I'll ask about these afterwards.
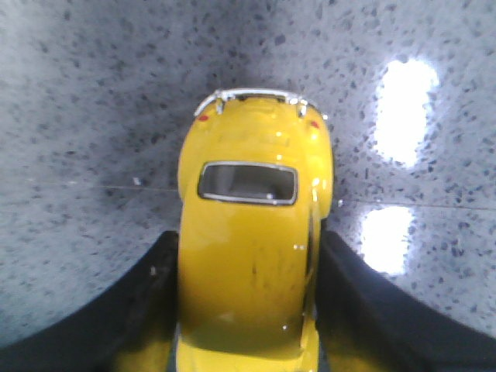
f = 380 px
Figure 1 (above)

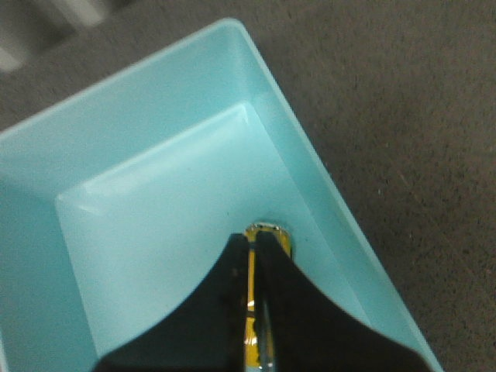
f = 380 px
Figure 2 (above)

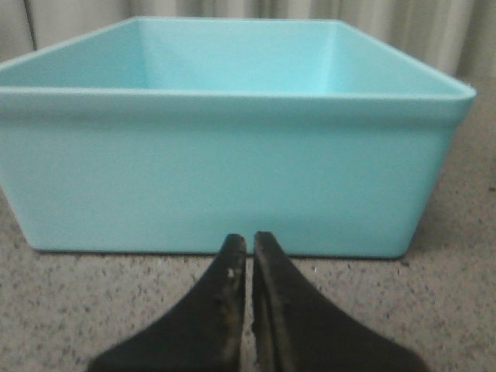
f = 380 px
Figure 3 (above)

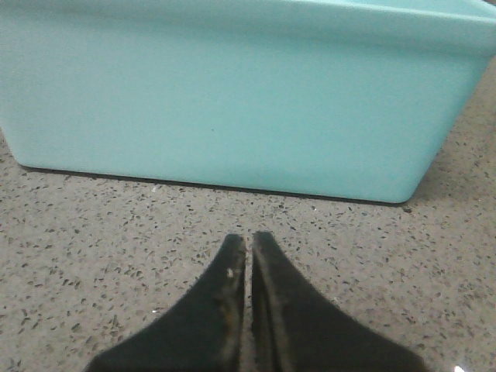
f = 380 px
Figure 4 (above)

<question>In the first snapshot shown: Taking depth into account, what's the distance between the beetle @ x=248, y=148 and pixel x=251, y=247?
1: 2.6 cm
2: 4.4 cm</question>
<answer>1</answer>
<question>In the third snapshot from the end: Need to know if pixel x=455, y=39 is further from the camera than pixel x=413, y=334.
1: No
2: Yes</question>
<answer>2</answer>
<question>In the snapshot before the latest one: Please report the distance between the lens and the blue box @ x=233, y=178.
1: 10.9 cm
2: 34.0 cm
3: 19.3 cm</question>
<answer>3</answer>
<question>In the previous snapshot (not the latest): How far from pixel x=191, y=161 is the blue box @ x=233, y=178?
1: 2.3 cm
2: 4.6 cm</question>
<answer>1</answer>
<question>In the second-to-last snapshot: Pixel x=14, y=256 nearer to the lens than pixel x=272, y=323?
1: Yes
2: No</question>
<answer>2</answer>
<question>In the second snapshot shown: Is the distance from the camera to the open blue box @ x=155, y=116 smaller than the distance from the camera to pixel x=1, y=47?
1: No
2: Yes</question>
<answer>2</answer>
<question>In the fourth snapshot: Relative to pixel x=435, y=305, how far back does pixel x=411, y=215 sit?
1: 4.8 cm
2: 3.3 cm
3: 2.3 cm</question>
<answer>1</answer>
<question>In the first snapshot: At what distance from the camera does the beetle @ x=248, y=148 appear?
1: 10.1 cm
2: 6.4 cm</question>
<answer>1</answer>
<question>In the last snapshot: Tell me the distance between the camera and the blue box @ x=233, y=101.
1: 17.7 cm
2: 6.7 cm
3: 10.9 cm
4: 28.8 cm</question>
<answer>1</answer>
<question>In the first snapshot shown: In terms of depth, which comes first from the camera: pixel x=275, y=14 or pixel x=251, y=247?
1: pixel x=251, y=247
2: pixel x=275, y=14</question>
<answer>1</answer>
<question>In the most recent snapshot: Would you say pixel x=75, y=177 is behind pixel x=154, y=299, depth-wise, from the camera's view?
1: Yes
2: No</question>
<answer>1</answer>
